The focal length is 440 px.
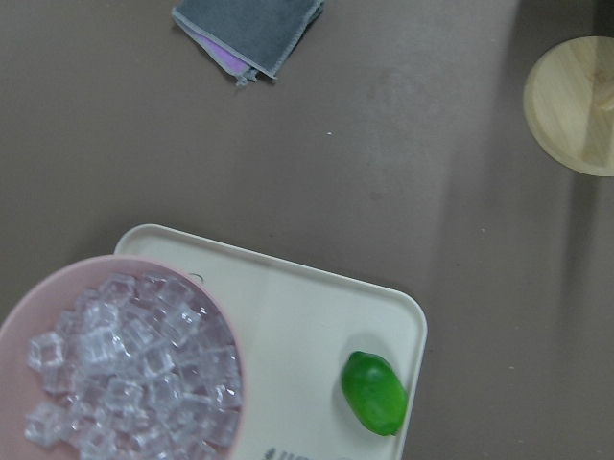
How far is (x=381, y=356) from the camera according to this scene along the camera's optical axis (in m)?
0.41

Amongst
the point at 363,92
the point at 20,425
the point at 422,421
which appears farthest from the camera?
the point at 363,92

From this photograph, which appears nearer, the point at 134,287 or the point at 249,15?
the point at 134,287

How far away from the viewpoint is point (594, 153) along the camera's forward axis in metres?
0.44

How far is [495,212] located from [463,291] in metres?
0.09

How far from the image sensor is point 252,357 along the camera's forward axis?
418 millimetres

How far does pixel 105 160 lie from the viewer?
462 millimetres

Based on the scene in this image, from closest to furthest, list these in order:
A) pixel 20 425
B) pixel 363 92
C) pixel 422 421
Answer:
pixel 20 425 → pixel 422 421 → pixel 363 92

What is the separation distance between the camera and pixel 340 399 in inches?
16.13

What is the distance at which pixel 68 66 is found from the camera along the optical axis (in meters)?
0.48

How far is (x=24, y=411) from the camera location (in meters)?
0.33

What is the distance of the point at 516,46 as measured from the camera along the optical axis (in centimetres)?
47.0

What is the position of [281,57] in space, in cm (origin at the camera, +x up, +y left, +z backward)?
(18.2, 2.8, -46.9)

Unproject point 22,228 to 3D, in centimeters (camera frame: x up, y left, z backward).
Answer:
(0.0, 29.1, -45.1)

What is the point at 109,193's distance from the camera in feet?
1.49

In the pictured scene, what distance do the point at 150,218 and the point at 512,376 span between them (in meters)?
0.38

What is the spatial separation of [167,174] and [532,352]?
39.5cm

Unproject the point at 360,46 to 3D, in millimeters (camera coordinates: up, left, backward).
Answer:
(196, -56, -477)

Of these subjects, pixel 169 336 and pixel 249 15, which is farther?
pixel 249 15

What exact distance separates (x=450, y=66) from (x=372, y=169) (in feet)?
0.46

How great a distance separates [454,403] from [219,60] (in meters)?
0.41

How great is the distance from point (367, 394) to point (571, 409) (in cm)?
19.3

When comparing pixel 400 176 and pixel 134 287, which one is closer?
pixel 134 287
